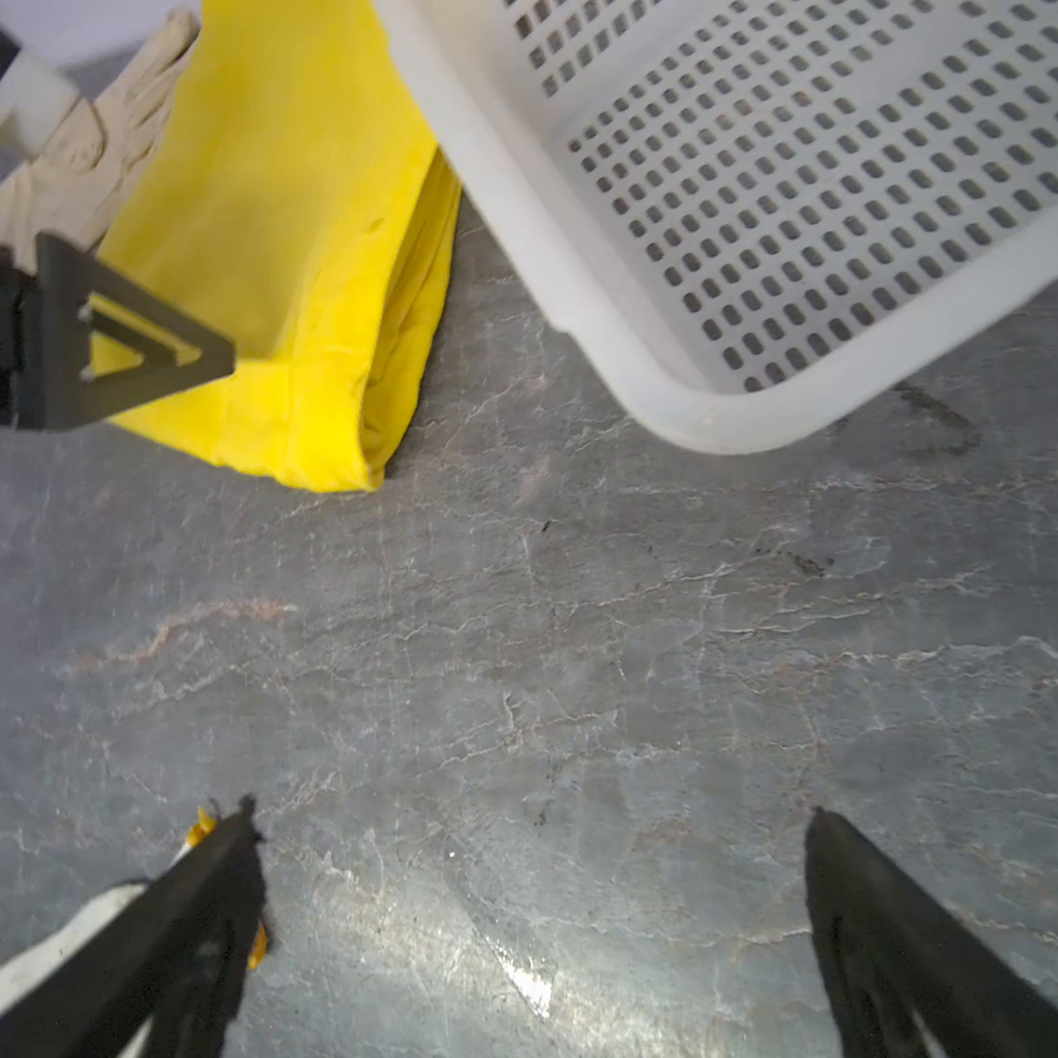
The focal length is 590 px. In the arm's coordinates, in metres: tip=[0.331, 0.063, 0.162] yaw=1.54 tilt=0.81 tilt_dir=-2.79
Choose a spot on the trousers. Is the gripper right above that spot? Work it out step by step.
Trousers: at (279, 227)
Spot straight below the gripper: (664, 765)
Error right in the picture ≈ -0.178 m
Error up in the picture ≈ 0.245 m
Picture right, in the arm's axes = (cos(yaw), sin(yaw)) = (cos(1.54), sin(1.54)) = (0.031, 1.000)
Picture up, in the arm's axes = (-sin(yaw), cos(yaw)) = (-1.000, 0.031)
Move = error right × picture right + error up × picture up = -0.178 × (0.031, 1.000) + 0.245 × (-1.000, 0.031) = (-0.251, -0.170) m
Goal = tip + move = (0.331, 0.063) + (-0.251, -0.170) = (0.080, -0.107) m
Distance to move = √((-0.251)² + (-0.170)²) = 0.303 m
Lined up (within 0.02 m)? 0.303 ≥ 0.02, so no
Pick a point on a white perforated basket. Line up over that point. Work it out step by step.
White perforated basket: at (865, 227)
Spot straight below the gripper: (664, 765)
Error right in the picture ≈ 0.094 m
Error up in the picture ≈ 0.200 m
Picture right, in the arm's axes = (cos(yaw), sin(yaw)) = (cos(1.54), sin(1.54)) = (0.031, 1.000)
Picture up, in the arm's axes = (-sin(yaw), cos(yaw)) = (-1.000, 0.031)
Move = error right × picture right + error up × picture up = 0.094 × (0.031, 1.000) + 0.200 × (-1.000, 0.031) = (-0.197, 0.100) m
Goal = tip + move = (0.331, 0.063) + (-0.197, 0.100) = (0.134, 0.163) m
Distance to move = √((-0.197)² + 0.100²) = 0.221 m
Lined up before moving (within 0.02 m)? 0.221 ≥ 0.02, so no
